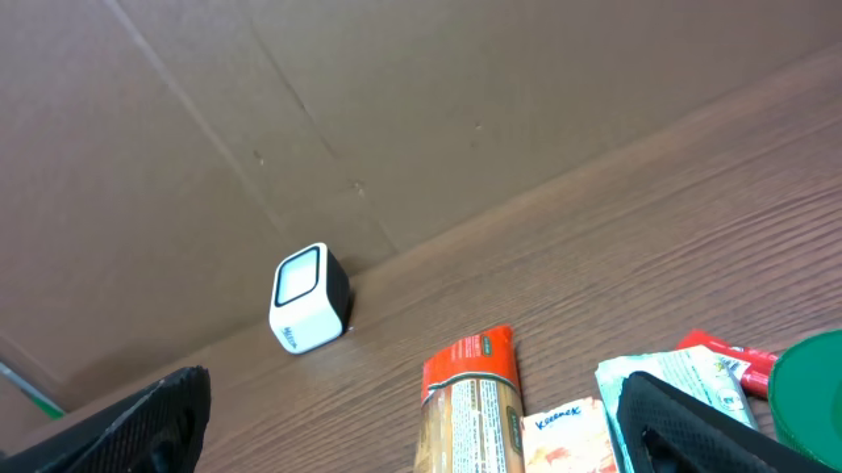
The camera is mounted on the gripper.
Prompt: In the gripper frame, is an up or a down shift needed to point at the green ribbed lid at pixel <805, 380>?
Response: down

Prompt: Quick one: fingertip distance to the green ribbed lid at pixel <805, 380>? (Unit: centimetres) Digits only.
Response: 15.3

